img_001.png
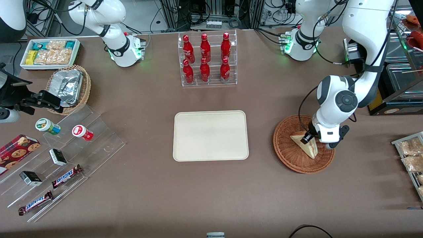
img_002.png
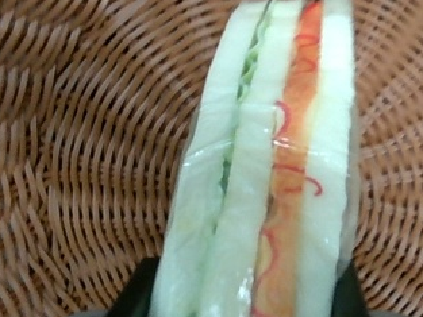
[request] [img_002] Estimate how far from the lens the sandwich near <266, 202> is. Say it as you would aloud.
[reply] Fourteen centimetres
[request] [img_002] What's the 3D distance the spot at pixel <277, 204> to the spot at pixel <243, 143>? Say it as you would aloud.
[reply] Two centimetres
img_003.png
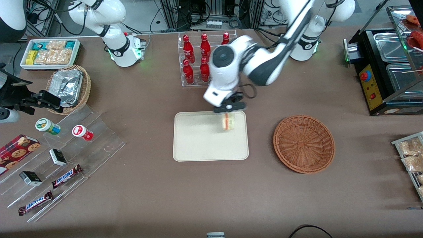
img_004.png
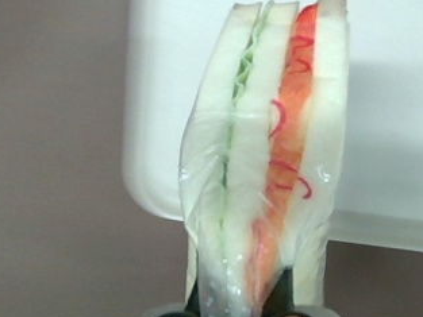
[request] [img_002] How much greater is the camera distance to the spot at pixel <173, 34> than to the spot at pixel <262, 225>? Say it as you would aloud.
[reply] Eight centimetres
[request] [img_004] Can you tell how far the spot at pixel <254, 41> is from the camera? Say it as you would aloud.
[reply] Eighteen centimetres
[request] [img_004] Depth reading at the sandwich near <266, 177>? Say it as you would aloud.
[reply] Fifteen centimetres
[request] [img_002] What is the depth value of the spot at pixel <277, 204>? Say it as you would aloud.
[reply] Fourteen centimetres
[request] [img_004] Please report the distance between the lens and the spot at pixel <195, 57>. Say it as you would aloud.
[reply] Thirty-five centimetres
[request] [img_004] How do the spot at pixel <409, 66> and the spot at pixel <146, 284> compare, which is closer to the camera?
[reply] The spot at pixel <409, 66>
